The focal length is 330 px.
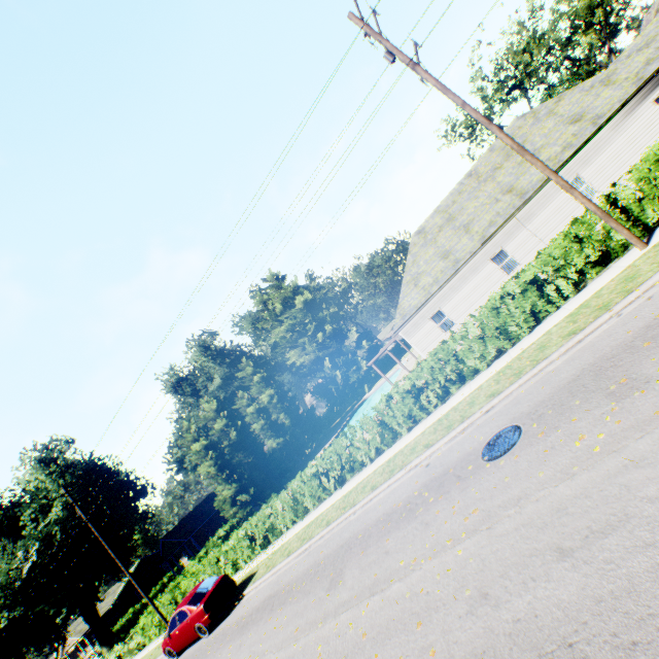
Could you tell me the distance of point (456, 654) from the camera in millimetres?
4242

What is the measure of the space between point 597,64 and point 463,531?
47114mm

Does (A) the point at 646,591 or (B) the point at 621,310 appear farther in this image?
(B) the point at 621,310

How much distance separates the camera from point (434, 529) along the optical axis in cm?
688

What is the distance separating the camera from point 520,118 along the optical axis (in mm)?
21922

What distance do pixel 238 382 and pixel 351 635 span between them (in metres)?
49.2

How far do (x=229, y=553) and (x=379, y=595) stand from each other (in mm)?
16170

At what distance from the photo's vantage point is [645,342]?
6234mm

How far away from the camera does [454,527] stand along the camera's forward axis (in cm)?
638

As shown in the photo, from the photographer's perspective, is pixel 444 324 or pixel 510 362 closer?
pixel 510 362

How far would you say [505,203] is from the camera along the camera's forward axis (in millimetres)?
19656

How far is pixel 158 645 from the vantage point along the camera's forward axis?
69.0ft

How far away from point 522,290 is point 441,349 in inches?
137

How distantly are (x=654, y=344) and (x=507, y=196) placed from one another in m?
16.8

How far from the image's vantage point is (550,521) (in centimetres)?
471

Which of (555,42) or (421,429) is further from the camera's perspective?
(555,42)

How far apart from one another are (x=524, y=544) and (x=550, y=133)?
22.9 m

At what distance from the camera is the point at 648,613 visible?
305 cm

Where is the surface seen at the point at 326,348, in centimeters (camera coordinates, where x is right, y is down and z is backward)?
(-40, 296, -5119)

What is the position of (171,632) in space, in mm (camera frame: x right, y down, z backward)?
(-7162, 13740, -14930)

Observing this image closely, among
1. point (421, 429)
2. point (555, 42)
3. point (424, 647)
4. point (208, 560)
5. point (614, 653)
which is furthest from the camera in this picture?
point (555, 42)

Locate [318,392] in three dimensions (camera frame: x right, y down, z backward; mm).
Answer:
(-1699, 9952, -51781)

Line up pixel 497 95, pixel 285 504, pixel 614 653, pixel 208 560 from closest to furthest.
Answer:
pixel 614 653 < pixel 285 504 < pixel 208 560 < pixel 497 95
